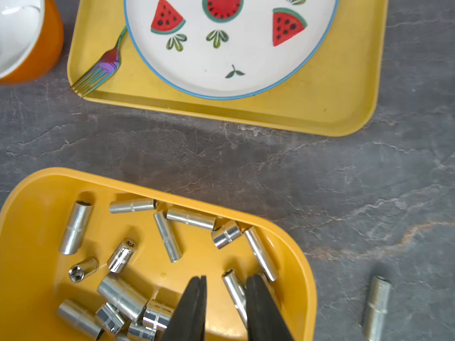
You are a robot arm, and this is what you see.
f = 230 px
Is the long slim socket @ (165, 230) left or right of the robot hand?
Left.
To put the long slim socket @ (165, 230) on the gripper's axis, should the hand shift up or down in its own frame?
Down.
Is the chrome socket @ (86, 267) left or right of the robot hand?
Left.
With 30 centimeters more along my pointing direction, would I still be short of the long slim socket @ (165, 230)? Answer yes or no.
No.
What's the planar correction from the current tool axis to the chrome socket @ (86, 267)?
13.5 centimeters left, then 9.8 centimeters down.
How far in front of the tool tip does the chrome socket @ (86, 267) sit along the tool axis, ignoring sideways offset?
8.8 centimeters.
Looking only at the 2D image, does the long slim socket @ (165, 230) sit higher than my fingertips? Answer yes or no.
Yes.
